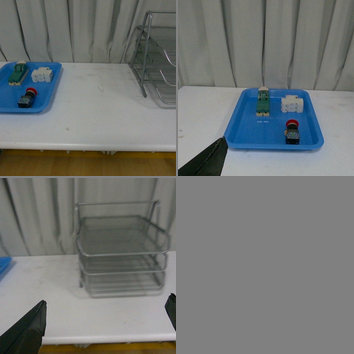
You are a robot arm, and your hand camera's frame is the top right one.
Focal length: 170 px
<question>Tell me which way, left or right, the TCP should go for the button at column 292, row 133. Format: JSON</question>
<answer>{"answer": "right"}</answer>
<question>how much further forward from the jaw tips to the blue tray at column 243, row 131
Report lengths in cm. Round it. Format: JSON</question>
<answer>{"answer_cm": 31}</answer>
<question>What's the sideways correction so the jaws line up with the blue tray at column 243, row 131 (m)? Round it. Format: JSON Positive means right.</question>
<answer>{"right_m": -0.11}</answer>
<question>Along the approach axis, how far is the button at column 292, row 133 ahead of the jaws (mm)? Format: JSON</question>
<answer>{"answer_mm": 274}</answer>
